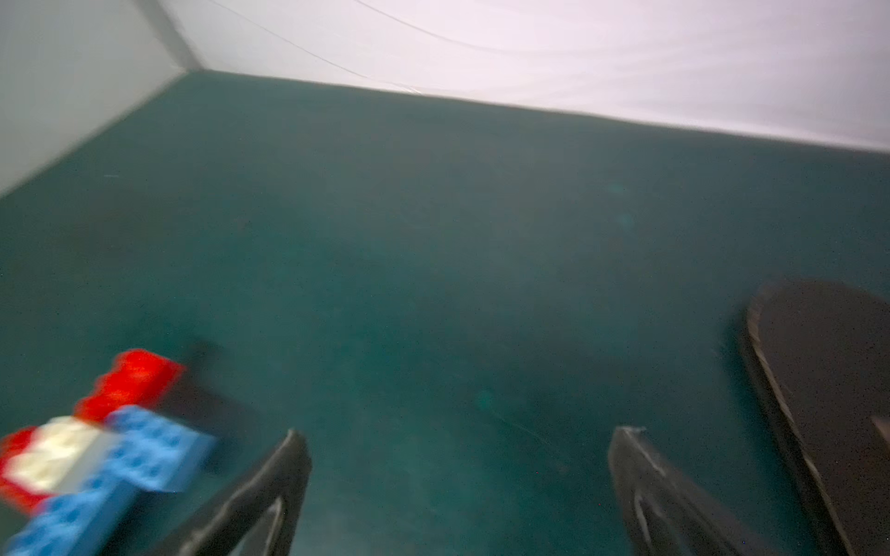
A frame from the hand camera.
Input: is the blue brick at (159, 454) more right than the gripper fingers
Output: Nope
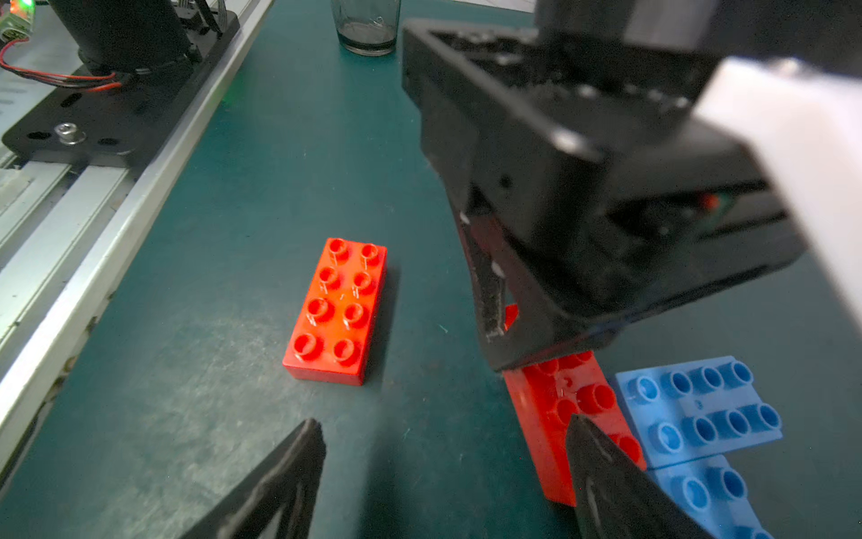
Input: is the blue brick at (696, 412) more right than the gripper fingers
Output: Yep
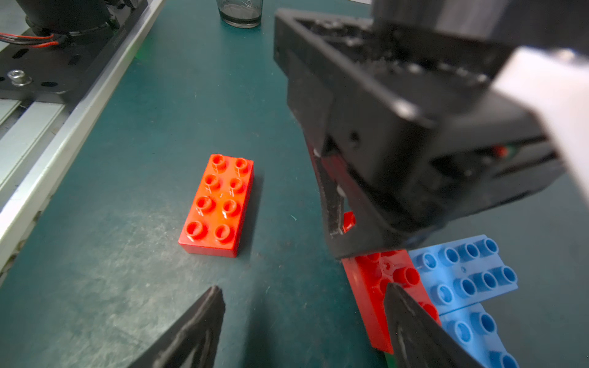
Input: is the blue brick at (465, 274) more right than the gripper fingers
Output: Yep
